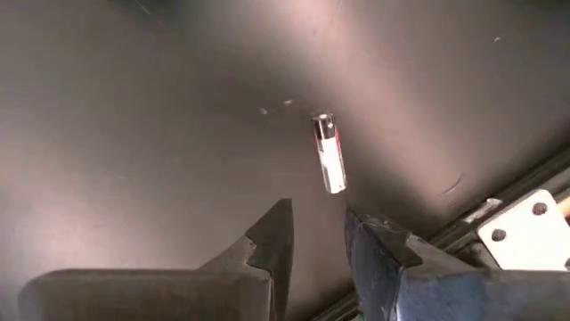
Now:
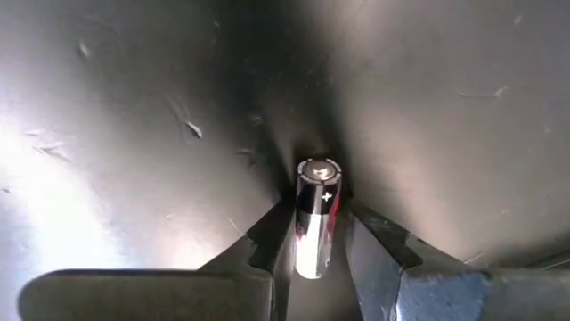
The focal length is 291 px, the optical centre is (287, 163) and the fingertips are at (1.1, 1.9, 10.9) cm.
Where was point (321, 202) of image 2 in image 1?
[328, 129]
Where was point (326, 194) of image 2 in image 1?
[330, 124]
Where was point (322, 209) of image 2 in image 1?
[329, 133]
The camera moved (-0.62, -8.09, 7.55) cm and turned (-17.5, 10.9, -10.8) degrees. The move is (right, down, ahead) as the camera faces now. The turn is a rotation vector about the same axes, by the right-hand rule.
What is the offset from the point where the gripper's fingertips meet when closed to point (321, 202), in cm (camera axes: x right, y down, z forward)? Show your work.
Same point in image 1: (328, 129)
Lens distortion: small
Corrected for the turn = (328, 129) rotated by (17.5, -10.9, 10.8) degrees = (288, 38)
Shift in y = 38 - 202 = -164 px
Pixels from centre = 38 - 163 = -125 px
Depth = (focal length * move down - pixels from centre * move ahead) / shift = (291 * (-8.09) - (-125) * 7.55) / (-164) = (-2354.19 - (-943.75)) / (-164) = -1410.44 / (-164) = 8.6 cm
Right of the camera = (x - centre x) * depth / focal length = (321 - 287) * 8.6 / 291 = 1.0 cm
Down from the camera = (y - centre y) * depth / focal length = (202 - 163) * 8.6 / 291 = 1.2 cm
From the fingertips = (right, down, depth) - fingertips = (1.0, 1.2, 8.6) - (1.1, 1.9, 10.9) = (-0.1, -0.7, -2.3) cm
Between the fingers? maybe
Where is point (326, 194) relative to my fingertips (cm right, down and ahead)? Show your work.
Same point in image 1: (330, 124)
Lens distortion: small
Corrected for the turn = (330, 124) rotated by (17.5, -10.9, 10.8) degrees = (291, 32)
Shift in y = 32 - 194 = -162 px
Pixels from centre = 32 - 163 = -131 px
Depth = (focal length * move down - pixels from centre * move ahead) / shift = (291 * (-8.09) - (-131) * 7.55) / (-162) = (-2354.19 - (-989.05)) / (-162) = -1365.14 / (-162) = 8.4 cm
Right of the camera = (x - centre x) * depth / focal length = (326 - 287) * 8.4 / 291 = 1.1 cm
Down from the camera = (y - centre y) * depth / focal length = (194 - 163) * 8.4 / 291 = 0.9 cm
From the fingertips = (right, down, depth) - fingertips = (1.1, 0.9, 8.4) - (1.1, 1.9, 10.9) = (0.0, -1.0, -2.5) cm
Between the fingers? maybe
